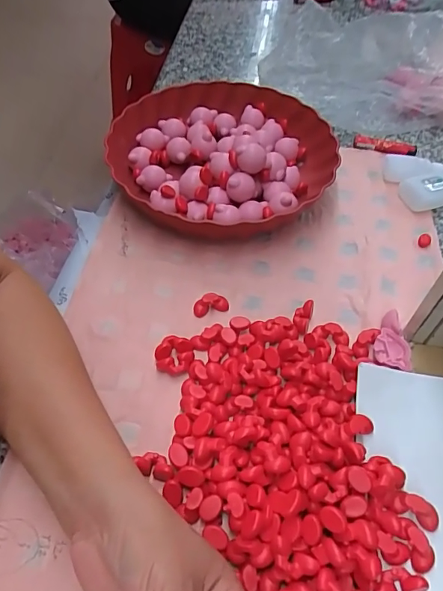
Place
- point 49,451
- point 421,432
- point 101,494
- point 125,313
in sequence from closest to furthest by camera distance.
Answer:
point 101,494, point 49,451, point 421,432, point 125,313

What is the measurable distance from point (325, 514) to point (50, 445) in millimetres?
175

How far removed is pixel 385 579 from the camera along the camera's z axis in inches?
10.46

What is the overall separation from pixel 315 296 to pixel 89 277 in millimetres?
216

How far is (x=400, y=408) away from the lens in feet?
1.062

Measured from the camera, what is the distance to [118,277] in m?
0.420

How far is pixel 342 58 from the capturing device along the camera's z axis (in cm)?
62.1

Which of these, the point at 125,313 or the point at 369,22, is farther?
the point at 369,22

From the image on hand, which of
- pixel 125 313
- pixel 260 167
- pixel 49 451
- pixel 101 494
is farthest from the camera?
pixel 260 167

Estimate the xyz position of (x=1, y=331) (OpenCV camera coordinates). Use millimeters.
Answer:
(-153, 25, 305)

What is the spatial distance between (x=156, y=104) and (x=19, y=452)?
41.2 centimetres

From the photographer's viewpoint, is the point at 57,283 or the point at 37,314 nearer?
the point at 37,314

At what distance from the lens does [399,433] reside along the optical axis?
315mm

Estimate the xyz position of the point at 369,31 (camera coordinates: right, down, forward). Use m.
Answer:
(0.208, -0.372, 0.617)

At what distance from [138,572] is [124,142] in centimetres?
42.0

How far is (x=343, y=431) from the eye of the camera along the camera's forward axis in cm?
30.8

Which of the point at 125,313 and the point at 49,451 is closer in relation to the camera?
the point at 49,451

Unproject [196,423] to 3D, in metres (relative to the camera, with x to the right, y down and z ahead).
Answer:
(-0.018, 0.093, 0.319)

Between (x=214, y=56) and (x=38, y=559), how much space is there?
707mm

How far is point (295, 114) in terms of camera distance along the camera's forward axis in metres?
0.525

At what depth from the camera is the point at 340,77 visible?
2.067 ft

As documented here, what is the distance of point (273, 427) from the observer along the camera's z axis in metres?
0.311

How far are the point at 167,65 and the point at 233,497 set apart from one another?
0.625 metres
